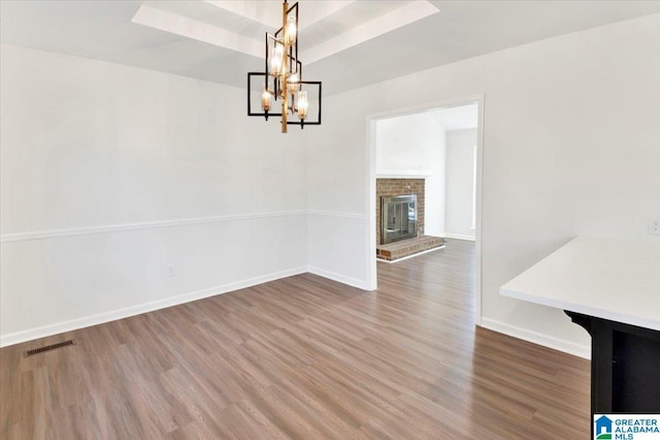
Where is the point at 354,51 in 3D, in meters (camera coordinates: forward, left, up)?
(3.11, -0.22, 1.56)

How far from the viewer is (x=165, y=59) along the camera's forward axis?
10.8 ft

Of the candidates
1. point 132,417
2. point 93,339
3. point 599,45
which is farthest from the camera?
point 93,339

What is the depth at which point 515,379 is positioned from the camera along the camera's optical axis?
7.69 feet

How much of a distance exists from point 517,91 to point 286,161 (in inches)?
117

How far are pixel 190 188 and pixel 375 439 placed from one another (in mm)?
3226

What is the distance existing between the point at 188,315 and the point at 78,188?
1.62 metres

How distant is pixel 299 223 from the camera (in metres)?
5.06

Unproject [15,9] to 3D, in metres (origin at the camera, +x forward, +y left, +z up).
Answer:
(2.36, 2.19, 1.47)

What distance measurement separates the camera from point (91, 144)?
10.7ft

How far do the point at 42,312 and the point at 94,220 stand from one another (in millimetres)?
927

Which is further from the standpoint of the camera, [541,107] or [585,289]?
[541,107]

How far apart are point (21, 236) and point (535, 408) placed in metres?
4.18

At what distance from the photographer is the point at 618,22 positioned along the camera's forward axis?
2404 millimetres

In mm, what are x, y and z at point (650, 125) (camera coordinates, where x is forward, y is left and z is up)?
(2322, -2205, 650)

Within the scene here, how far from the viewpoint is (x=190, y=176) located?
154 inches

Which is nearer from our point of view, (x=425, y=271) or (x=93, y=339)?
(x=93, y=339)

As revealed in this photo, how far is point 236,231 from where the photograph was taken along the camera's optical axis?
4.38m

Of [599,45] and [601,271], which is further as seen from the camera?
[599,45]

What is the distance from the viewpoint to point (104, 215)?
3.38 meters

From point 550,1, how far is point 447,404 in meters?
2.68

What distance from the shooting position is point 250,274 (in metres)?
4.54

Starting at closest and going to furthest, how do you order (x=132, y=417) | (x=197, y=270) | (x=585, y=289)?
(x=585, y=289), (x=132, y=417), (x=197, y=270)
